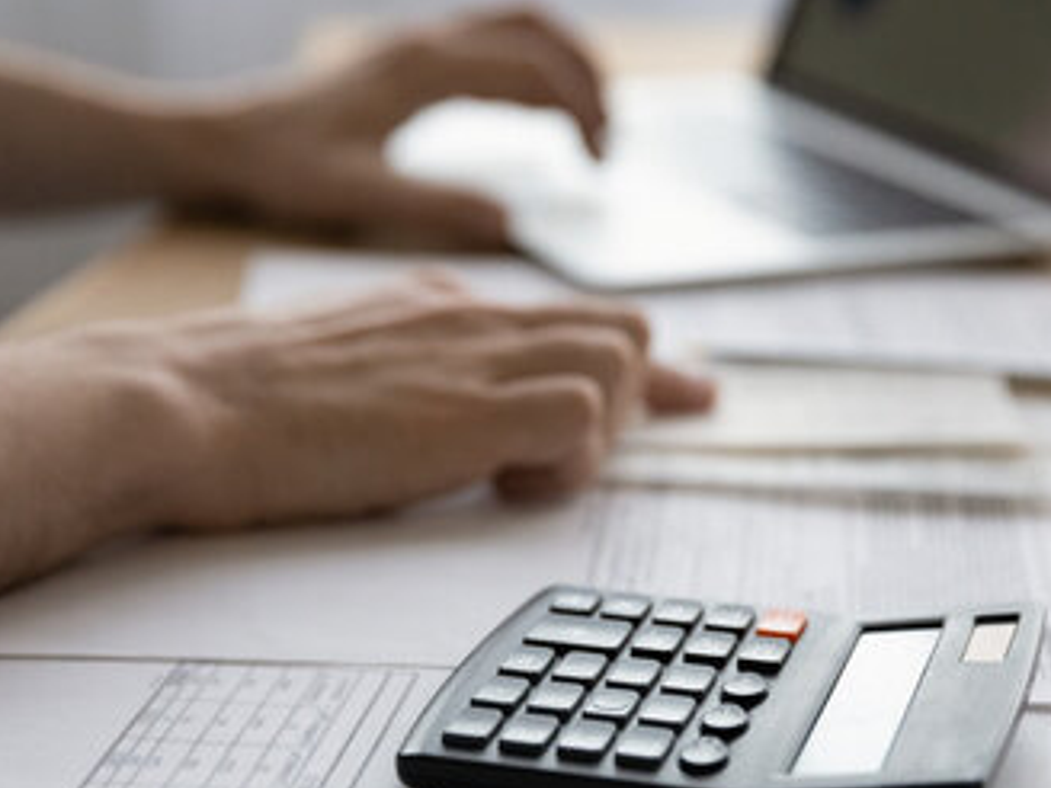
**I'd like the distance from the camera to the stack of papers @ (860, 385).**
0.862 m

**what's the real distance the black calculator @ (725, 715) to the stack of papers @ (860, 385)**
0.248 m

